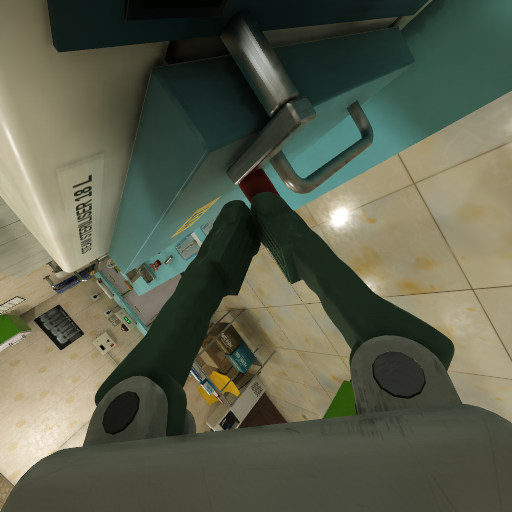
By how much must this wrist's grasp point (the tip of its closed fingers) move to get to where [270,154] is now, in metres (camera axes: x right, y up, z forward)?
(0.007, 0.026, -0.019)

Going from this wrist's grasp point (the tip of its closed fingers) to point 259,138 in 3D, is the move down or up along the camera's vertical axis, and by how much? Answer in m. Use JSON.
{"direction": "up", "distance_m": 0.032}

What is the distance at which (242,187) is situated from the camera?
5.35 inches

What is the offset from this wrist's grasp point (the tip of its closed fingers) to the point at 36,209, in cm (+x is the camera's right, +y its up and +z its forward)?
(-11.8, 0.6, 0.4)

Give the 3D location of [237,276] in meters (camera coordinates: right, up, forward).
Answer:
(-0.008, -0.009, 0.111)

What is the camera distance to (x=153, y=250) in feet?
0.969

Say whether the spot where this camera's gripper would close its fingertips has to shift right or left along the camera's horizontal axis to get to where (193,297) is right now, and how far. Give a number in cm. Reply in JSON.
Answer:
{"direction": "left", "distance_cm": 2.2}

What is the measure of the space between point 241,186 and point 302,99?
0.166 feet

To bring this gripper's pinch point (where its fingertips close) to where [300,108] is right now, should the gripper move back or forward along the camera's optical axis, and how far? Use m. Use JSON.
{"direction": "back", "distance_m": 0.036}

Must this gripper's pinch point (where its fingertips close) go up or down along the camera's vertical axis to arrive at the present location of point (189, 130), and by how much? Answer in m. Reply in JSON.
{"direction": "up", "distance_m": 0.028}

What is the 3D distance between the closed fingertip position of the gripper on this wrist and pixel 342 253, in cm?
161.1

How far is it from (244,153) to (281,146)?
0.019 m

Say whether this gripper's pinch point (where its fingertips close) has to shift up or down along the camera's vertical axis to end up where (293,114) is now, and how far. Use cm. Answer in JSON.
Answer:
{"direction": "up", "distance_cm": 3.4}

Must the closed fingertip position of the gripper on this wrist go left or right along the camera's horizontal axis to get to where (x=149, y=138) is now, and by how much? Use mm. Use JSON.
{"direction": "left", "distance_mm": 48}

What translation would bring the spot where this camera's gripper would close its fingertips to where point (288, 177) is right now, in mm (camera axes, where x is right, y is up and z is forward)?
(21, 30, 27)

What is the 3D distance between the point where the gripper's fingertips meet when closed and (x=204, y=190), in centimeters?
4.6

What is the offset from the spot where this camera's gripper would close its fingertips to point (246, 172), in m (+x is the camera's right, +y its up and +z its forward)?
(-0.005, 0.023, -0.005)

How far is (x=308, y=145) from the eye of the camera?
12.71 inches

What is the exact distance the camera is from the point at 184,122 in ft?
0.313
